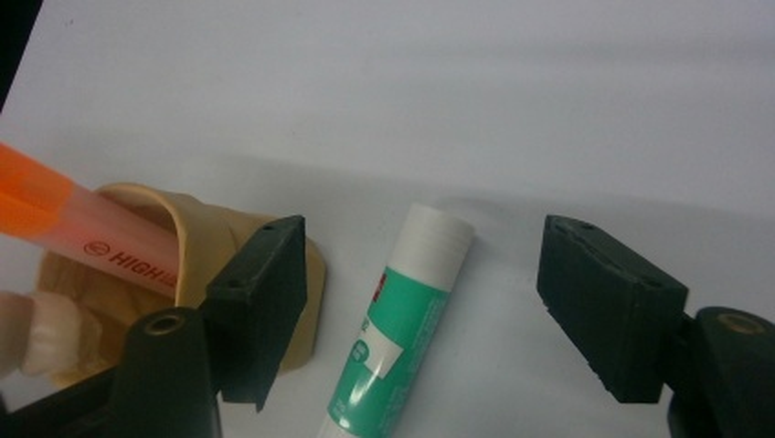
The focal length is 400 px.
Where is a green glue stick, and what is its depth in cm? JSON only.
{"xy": [437, 236], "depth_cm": 13.5}
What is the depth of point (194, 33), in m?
0.26
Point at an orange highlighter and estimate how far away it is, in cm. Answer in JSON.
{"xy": [57, 214], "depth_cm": 11.9}
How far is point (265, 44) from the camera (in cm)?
22.7
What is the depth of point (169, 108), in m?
0.26
